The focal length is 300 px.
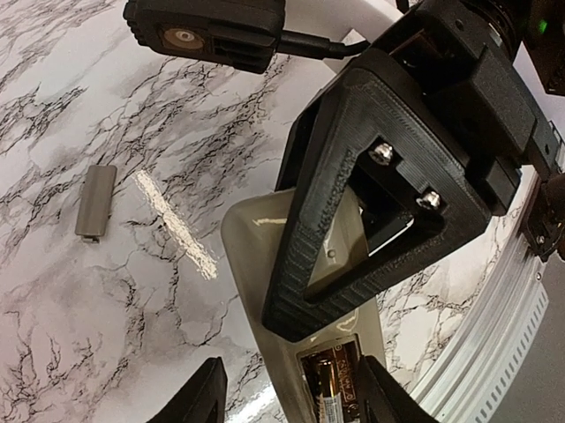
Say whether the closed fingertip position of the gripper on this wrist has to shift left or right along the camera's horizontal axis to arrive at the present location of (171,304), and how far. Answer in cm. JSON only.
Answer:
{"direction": "left", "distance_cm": 7.9}

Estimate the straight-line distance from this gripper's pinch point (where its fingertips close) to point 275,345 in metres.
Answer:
0.011

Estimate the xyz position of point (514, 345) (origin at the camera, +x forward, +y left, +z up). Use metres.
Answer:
(0.249, -0.257, -0.145)

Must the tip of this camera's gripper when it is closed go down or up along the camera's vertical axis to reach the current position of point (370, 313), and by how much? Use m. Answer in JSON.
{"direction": "up", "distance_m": 0.018}

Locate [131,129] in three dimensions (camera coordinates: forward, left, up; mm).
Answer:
(206, 124, 69)

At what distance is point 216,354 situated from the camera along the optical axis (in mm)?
184

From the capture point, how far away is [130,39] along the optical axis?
226mm

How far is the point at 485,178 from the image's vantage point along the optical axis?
0.075 meters

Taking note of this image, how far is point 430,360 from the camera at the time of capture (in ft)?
0.725

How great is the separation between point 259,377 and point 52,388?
15.7 cm

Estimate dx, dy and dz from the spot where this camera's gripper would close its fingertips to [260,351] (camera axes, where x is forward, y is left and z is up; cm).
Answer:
(1.1, 1.1, 0.3)

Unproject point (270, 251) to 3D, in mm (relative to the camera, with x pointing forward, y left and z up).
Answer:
(95, 6, -11)

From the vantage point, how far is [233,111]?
232mm

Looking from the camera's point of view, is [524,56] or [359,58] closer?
[359,58]

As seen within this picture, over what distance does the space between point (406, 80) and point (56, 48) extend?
32.8cm

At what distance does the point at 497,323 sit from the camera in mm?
249

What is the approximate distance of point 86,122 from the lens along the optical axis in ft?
0.651

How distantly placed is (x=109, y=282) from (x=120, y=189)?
2.67 inches

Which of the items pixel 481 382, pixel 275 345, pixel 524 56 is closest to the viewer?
pixel 275 345

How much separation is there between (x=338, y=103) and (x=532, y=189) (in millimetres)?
417

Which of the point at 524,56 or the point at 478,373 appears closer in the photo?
the point at 478,373

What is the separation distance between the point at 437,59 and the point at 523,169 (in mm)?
388

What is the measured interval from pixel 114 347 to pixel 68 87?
8.76 inches

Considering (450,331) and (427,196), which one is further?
(450,331)

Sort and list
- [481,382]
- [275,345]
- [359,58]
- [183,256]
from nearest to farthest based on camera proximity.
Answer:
[359,58] < [275,345] < [183,256] < [481,382]

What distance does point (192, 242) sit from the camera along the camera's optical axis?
199 millimetres

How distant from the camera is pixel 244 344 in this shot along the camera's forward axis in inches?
7.51
